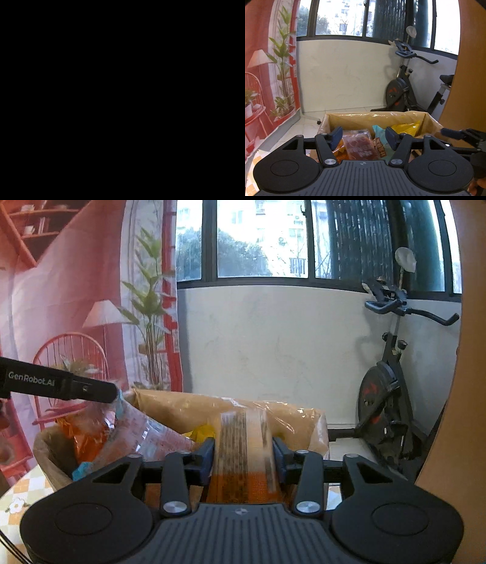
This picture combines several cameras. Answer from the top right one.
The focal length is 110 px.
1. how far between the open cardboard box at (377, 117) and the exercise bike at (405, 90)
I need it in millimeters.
Roughly 1049 mm.
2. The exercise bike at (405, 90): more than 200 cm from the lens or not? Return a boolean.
False
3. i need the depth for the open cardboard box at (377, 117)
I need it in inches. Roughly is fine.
Roughly 11 in.
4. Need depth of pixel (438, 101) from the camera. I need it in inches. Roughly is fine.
Roughly 34 in.
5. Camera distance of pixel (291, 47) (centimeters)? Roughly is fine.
Roughly 88 cm.
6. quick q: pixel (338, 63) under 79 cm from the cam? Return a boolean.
False
